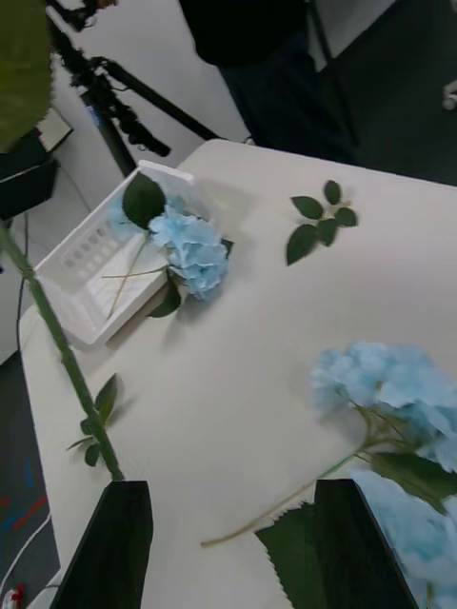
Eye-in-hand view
Prompt: Assuming they are the same real size, which would fill more of this camera's frame, the stem near column 247, row 527 or the blue flower near column 194, row 250?
Response: The stem.

Prompt: Suppose we store range-from-camera for the stem near column 247, row 527 and the blue flower near column 194, row 250. Which gets the minimum of the two ranges, the blue flower near column 194, row 250 or the stem near column 247, row 527?
Response: The stem.

